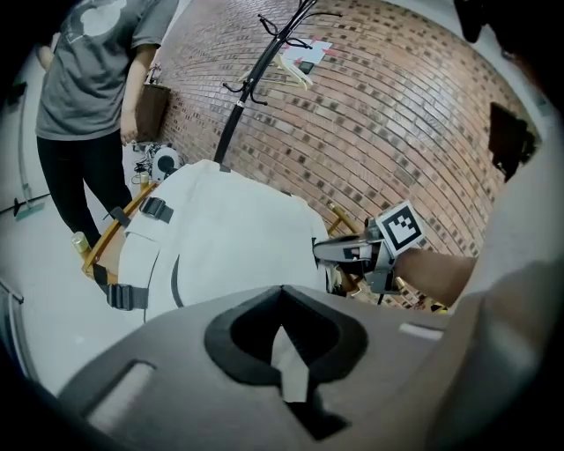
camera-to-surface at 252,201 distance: 251 mm
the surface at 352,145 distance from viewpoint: 585 mm
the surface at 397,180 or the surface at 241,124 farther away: the surface at 241,124
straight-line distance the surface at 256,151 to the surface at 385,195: 838 mm
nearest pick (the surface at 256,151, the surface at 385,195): the surface at 385,195
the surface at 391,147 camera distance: 499 mm
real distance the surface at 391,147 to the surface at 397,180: 168 mm
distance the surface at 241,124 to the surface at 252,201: 924 mm
